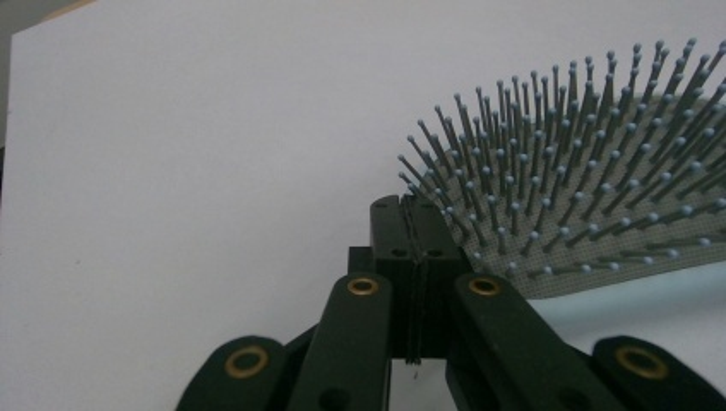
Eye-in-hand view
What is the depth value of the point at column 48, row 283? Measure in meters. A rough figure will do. It's 0.15m away.
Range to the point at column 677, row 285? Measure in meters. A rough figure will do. About 0.09m from the camera.
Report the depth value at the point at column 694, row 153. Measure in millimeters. Somewhere near 90mm.
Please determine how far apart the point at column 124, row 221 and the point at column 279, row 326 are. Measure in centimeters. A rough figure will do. Looks like 10cm.
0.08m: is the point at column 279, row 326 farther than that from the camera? Yes
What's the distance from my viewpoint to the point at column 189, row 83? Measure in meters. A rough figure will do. 0.22m.
